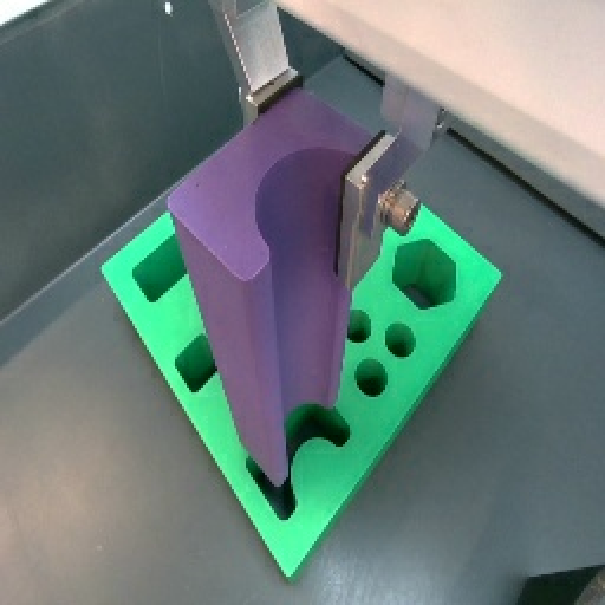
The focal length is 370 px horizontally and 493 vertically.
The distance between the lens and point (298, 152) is 118 mm.
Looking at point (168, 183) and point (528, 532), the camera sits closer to point (528, 532).
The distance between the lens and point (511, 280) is 345 mm.
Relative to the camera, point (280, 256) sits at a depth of 146 mm.
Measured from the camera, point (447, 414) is 294 mm away.
